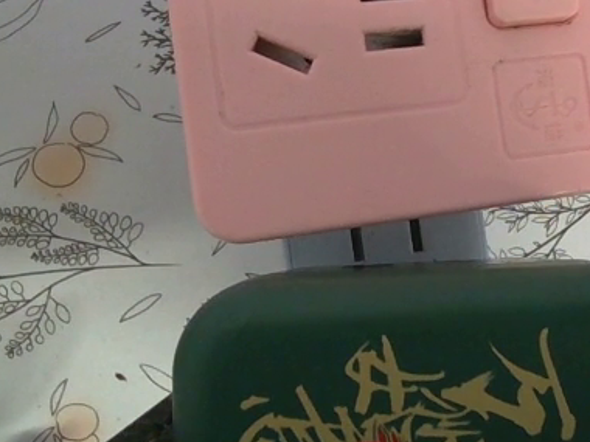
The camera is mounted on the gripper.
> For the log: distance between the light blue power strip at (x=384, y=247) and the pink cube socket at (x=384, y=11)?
Roughly 3.5cm in a straight line.
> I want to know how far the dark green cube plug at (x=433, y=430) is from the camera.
It's 6.8cm away.
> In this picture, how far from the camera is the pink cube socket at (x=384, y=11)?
It's roughly 8.4cm from the lens.
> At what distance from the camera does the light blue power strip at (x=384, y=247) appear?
It's about 10.0cm away.
